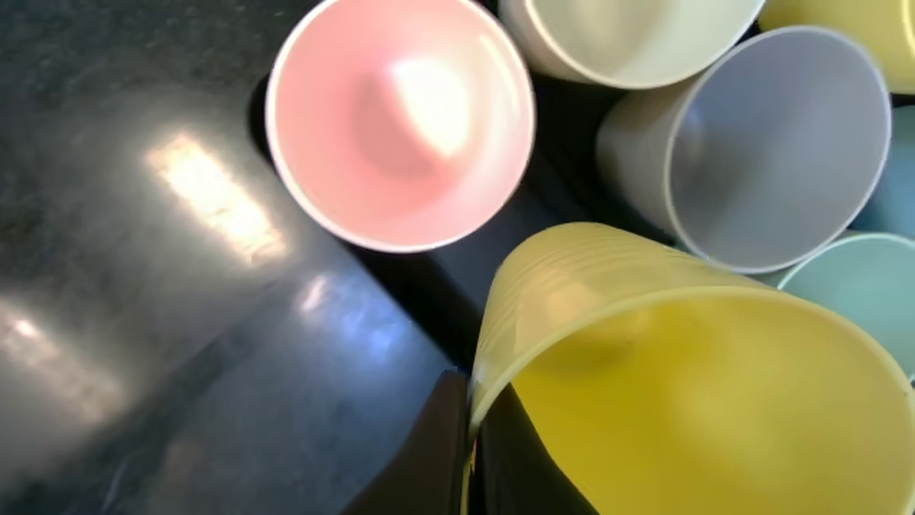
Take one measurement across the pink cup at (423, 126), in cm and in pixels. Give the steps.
Actual size: about 7.7 cm
Edges: (265, 126), (535, 126)
Size in the image = 535 - 265 = 270 px
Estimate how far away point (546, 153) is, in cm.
22.8
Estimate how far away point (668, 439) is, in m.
0.13
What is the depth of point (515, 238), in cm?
23.7
